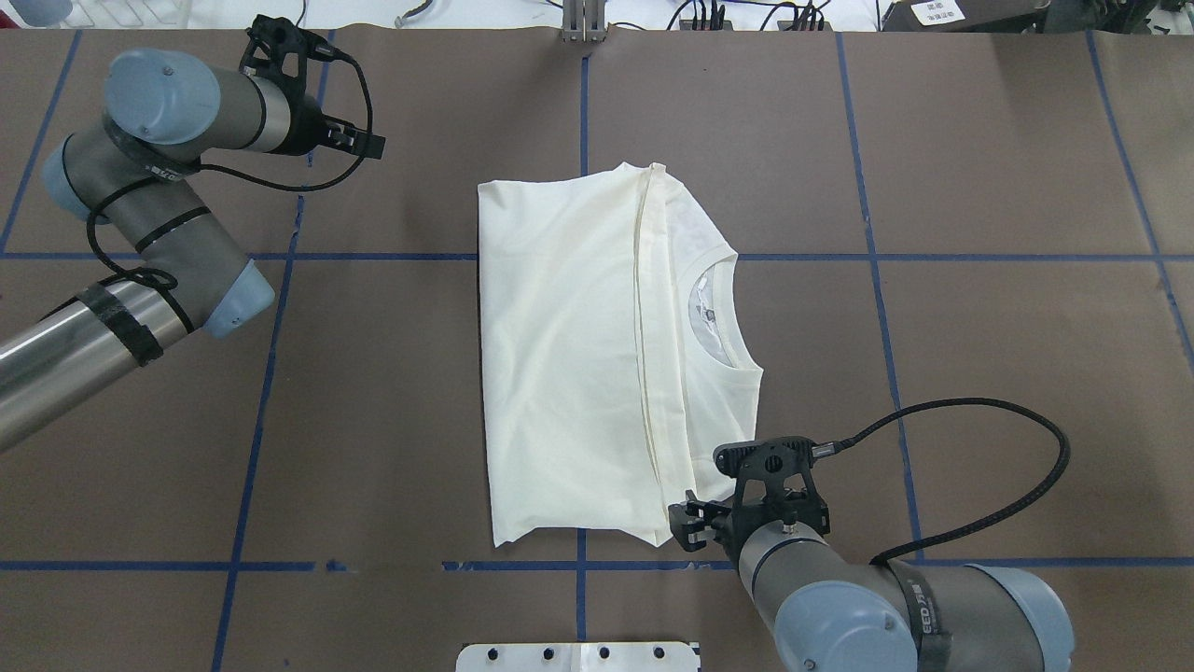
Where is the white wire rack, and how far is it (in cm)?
(84, 13), 115.8 cm
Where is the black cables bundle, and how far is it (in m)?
(806, 16), 1.124 m
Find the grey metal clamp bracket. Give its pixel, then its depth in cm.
(583, 21), 99.1 cm
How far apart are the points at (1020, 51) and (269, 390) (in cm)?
121.7
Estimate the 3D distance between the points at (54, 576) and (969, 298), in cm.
117.7
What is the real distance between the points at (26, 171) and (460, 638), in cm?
90.1
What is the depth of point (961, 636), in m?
0.420
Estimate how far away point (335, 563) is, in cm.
75.5
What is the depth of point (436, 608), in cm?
73.8
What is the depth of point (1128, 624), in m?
0.742
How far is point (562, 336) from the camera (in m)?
0.846
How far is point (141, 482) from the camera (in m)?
0.788
